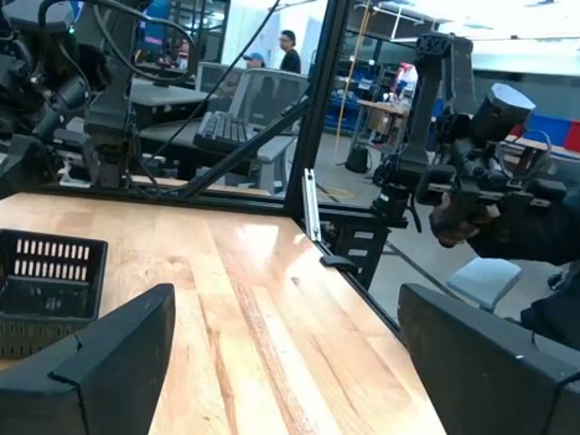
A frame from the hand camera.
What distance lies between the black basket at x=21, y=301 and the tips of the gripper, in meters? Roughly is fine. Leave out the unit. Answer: 0.39
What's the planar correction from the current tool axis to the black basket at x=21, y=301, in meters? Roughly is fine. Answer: left by 0.24; down by 0.15
